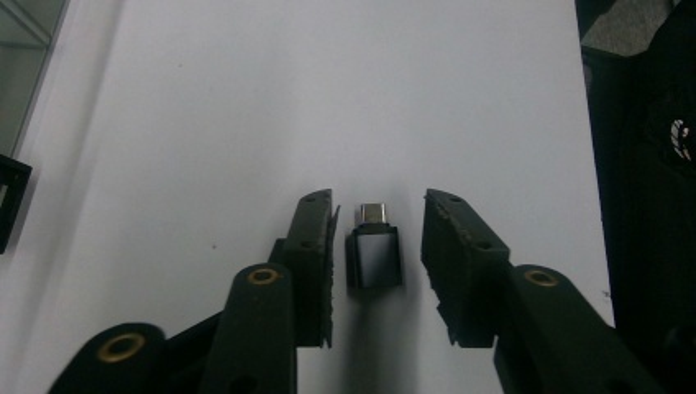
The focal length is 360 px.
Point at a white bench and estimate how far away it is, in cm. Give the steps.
Position in the image: (329, 99)
Edge pixels: (33, 196), (596, 196)
Size in pixels = 596 - 33 = 563 px
Real size: about 19.1 cm
Distance from the camera = focal length * real size / size in pixels = 360 * 19.1 / 563 = 12.2 cm
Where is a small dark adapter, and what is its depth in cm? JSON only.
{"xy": [375, 256], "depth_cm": 10.9}
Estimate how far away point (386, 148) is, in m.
0.126
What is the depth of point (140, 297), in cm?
10.8
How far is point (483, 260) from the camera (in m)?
0.070
